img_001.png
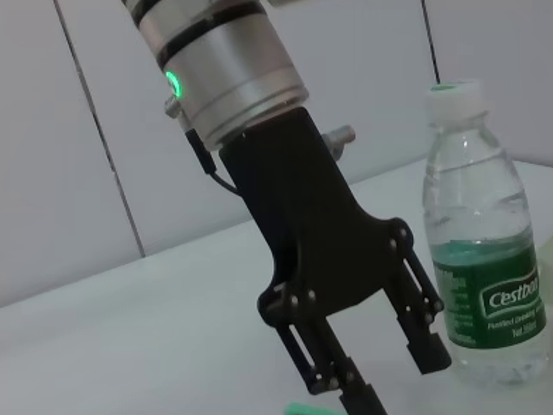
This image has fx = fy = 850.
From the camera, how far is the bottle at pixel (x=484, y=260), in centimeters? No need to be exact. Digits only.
46

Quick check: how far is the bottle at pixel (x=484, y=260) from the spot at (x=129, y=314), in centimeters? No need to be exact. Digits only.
42

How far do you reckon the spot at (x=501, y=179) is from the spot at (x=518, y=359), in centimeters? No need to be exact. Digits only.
11

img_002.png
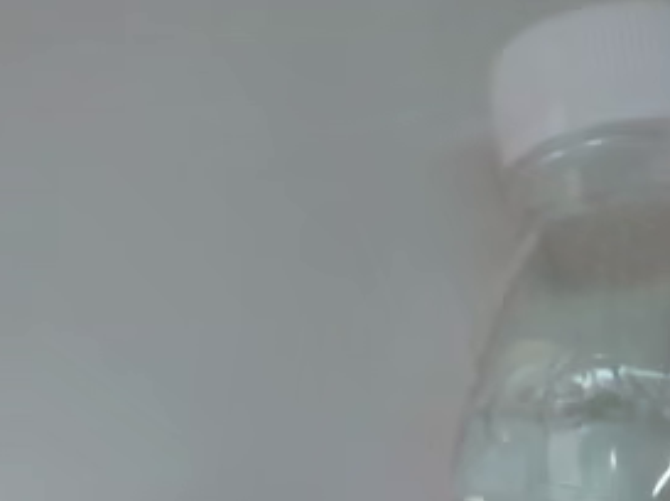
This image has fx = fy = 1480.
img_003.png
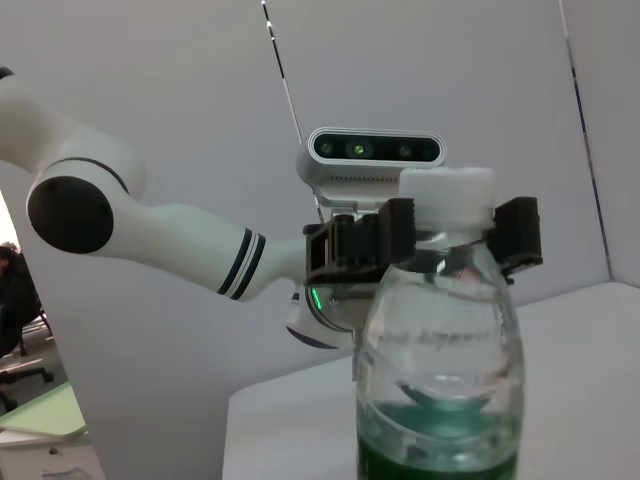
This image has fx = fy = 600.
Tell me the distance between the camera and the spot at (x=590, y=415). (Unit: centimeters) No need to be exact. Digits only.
59

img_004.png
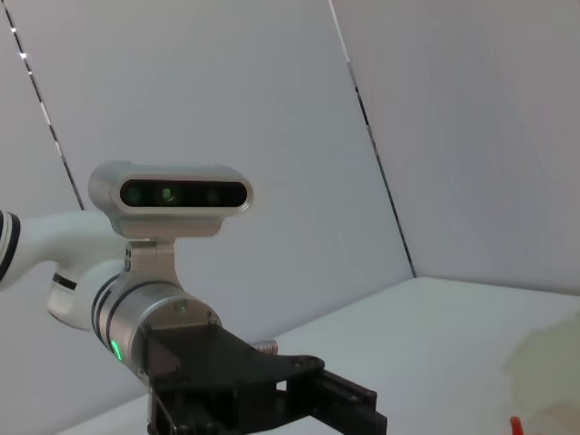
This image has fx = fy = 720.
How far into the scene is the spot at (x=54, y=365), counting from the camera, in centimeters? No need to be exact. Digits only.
87

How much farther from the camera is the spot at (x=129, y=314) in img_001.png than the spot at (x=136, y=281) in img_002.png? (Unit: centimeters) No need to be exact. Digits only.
58

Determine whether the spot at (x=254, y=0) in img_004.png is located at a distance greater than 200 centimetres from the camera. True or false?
False.

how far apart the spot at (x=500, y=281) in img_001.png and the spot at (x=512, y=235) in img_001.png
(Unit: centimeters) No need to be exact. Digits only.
3

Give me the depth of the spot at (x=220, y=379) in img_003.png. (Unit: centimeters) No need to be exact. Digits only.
89

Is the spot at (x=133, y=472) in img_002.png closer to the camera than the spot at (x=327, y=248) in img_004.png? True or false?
True.

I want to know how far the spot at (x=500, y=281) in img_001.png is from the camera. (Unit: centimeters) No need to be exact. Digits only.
47

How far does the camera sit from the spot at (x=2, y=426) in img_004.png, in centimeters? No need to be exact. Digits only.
85

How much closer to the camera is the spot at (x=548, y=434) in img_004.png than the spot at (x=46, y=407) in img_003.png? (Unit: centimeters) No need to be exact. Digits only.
85

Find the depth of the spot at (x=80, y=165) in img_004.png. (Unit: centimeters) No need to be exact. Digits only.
88

